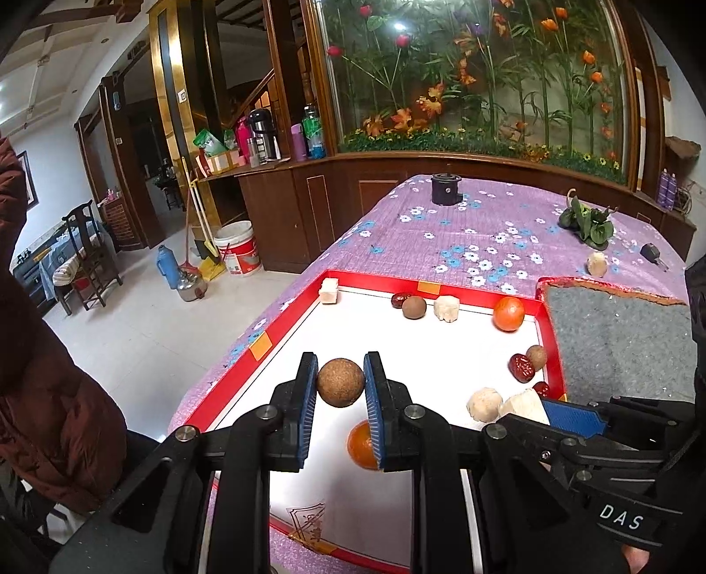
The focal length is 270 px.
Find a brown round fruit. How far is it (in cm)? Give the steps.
Pixel: (341, 387)
Edges: (340, 357), (340, 408)
Apparent size = 408 - 357 = 51 px
Physical size ≈ 2.1 cm
Distance from the camera = focal length * physical size / apparent size = 270 * 2.1 / 51 = 11.1 cm
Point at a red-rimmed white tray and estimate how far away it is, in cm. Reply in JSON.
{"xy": [265, 340], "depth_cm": 24.1}
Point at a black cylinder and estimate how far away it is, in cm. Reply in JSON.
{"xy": [446, 189], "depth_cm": 51.6}
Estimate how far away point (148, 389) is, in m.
1.151
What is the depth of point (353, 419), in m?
0.187
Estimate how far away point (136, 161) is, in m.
2.497
